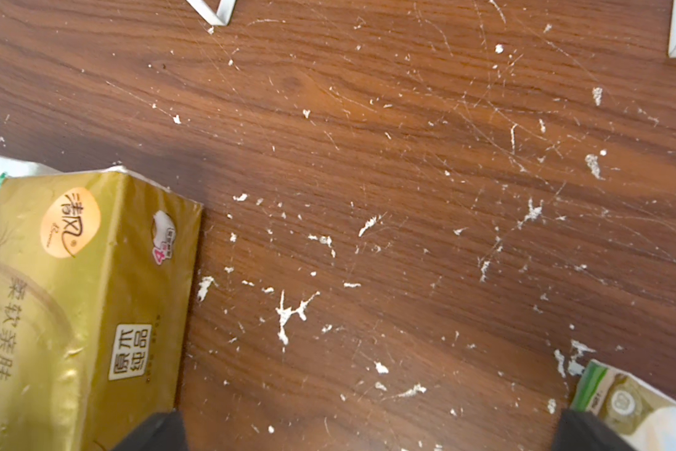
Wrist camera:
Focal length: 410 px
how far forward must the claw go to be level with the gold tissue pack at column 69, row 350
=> 76 mm.
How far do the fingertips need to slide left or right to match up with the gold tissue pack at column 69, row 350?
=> 129 mm to the left.
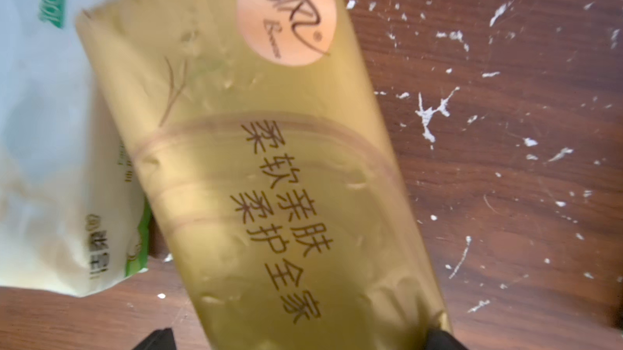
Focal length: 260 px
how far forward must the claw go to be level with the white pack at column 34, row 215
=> 22 mm.
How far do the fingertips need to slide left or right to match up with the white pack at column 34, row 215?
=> 98 mm to the left.
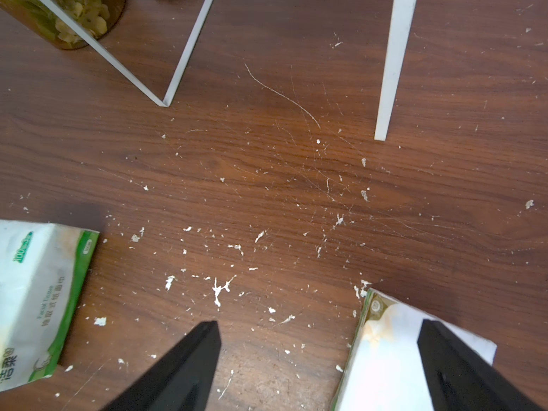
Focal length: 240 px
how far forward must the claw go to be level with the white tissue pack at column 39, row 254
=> 117 mm.
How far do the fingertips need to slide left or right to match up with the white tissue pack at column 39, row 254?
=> 260 mm to the left.
